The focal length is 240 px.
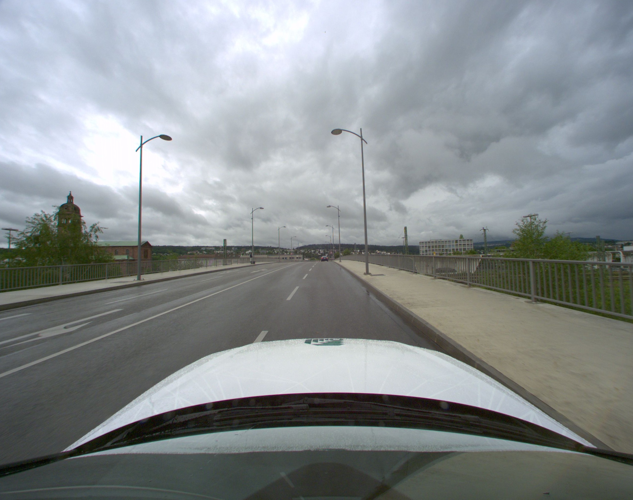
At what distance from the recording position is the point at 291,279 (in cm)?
1236

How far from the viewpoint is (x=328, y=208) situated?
36.6 metres

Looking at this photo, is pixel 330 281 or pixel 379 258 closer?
pixel 330 281

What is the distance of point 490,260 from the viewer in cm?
693

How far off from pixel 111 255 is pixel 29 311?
64.8 ft

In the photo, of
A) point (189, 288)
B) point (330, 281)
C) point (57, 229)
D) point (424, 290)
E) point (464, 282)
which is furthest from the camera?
point (57, 229)

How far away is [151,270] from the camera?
18251mm

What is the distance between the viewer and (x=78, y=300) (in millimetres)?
6897

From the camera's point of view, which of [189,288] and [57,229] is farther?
[57,229]

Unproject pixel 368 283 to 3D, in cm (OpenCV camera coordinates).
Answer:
(194, 141, 971)

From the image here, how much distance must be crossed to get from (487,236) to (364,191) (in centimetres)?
8135

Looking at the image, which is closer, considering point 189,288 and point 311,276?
point 189,288

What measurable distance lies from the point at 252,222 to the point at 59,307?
1245 inches

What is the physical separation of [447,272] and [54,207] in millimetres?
27537

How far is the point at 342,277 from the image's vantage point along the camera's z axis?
40.0 ft

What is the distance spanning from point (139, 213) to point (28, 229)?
1424 centimetres

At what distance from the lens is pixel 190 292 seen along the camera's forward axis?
8.05 m

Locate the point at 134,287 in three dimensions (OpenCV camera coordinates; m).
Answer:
(-8.16, 1.69, 10.36)

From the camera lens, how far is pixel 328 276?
13500 millimetres

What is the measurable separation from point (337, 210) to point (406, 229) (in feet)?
64.3

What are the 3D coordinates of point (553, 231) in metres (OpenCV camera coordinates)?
(12.86, -0.94, 13.08)

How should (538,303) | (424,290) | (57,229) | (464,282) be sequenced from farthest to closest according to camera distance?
(57,229), (538,303), (464,282), (424,290)

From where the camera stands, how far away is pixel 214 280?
12170 mm
